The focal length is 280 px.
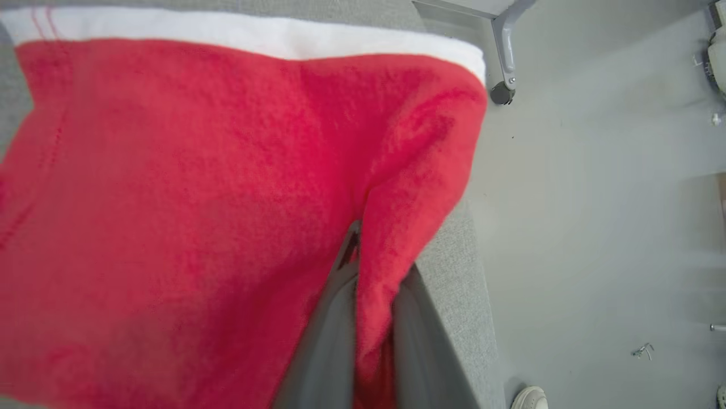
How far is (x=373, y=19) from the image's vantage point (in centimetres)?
17.9

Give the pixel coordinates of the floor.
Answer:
(595,198)

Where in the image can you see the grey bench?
(453, 272)

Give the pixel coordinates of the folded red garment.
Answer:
[186, 187]

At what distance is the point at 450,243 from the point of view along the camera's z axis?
0.180m
